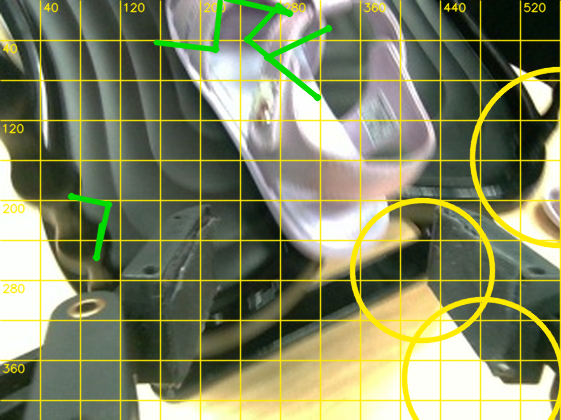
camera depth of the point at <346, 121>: 7.2 inches
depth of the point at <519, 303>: 2.7 inches
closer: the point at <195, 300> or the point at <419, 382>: the point at <195, 300>
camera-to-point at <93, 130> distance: 6.9 inches
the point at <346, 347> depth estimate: 9.9 inches
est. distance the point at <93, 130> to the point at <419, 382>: 9.3 inches
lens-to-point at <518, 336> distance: 2.8 inches
